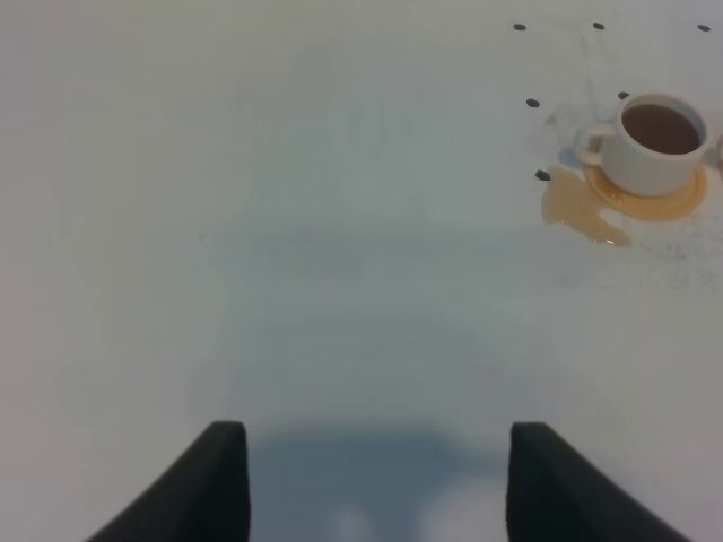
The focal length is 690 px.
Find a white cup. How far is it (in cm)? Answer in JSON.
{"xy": [644, 172], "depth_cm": 37.5}
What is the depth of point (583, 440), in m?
0.31
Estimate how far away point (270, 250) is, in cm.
37.0
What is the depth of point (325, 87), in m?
0.45
